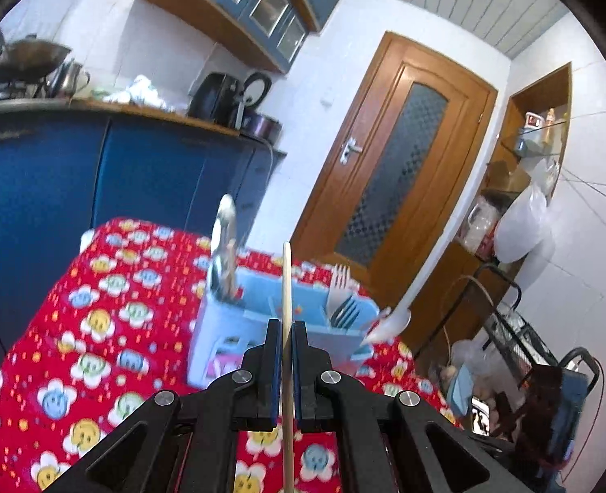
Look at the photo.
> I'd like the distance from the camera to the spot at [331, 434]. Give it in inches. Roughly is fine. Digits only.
8
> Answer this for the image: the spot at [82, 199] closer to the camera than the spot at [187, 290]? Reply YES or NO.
NO
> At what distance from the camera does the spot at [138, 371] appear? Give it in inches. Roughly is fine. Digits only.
7
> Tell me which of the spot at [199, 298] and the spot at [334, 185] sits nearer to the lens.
spot at [199, 298]
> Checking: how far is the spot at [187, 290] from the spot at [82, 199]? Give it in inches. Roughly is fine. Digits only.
18
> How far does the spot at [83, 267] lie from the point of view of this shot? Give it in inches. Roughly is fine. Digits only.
9
